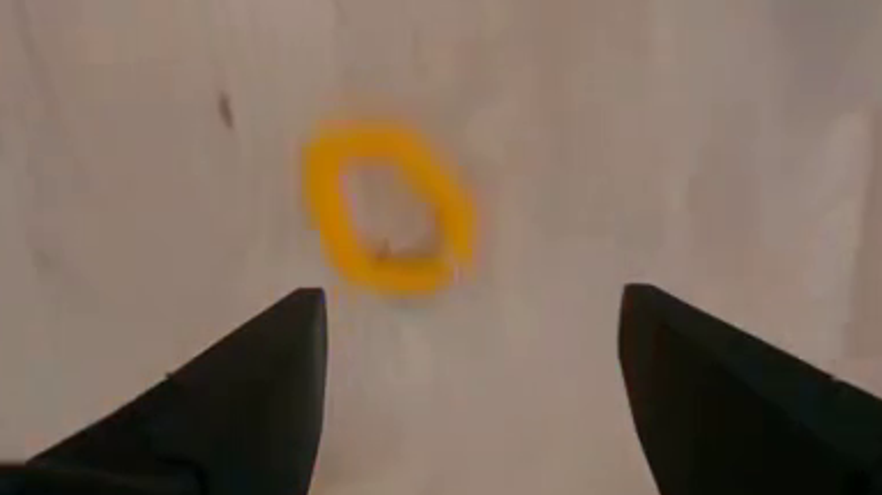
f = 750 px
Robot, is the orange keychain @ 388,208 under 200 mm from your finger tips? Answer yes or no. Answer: yes
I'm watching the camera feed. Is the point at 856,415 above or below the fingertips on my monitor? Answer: below
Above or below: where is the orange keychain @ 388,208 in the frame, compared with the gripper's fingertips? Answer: above
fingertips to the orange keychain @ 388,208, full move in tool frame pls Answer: 14 mm to the left, 28 mm down and 110 mm forward
